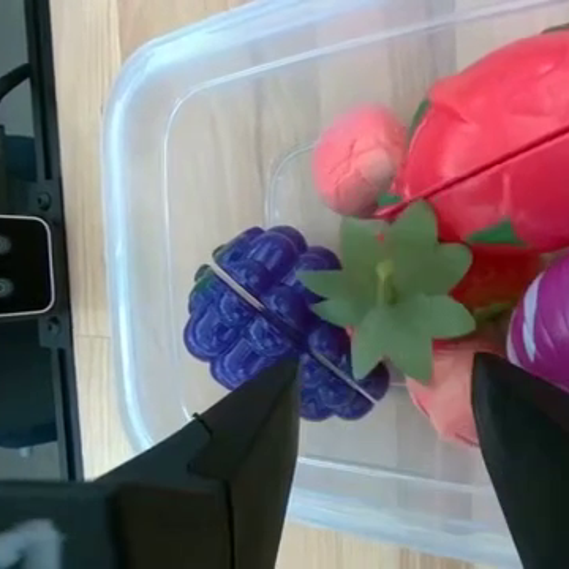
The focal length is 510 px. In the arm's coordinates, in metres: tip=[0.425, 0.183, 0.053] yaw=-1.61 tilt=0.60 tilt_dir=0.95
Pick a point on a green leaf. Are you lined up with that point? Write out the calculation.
Green leaf: pixel (414, 302)
Spot straight below the gripper: (399, 366)
Offset right in the picture: about 0.002 m
Offset up in the picture: about 0.015 m
Picture right, in the arm's axes = (cos(yaw), sin(yaw)) = (cos(-1.61), sin(-1.61)) = (-0.039, -0.999)
Picture up, in the arm's axes = (-sin(yaw), cos(yaw)) = (0.999, -0.039)
Move = offset right * picture right + offset up * picture up = 0.002 * (-0.039, -0.999) + 0.015 * (0.999, -0.039) = (0.015, -0.003) m
Goal = tip + move = (0.425, 0.183) + (0.015, -0.003) = (0.440, 0.180) m
Length of the move = sqrt(0.015^2 + (-0.003)^2) = 0.015 m
Lined up (within 0.02 m)? 0.015 < 0.02, so yes
